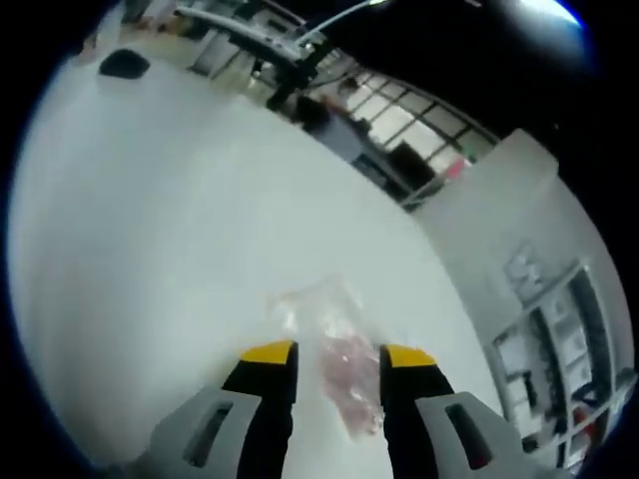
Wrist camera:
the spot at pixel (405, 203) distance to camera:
105.9in
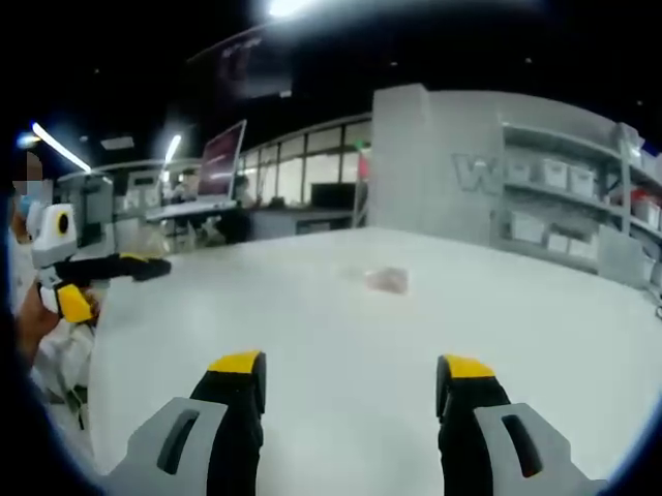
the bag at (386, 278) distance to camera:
15.0in
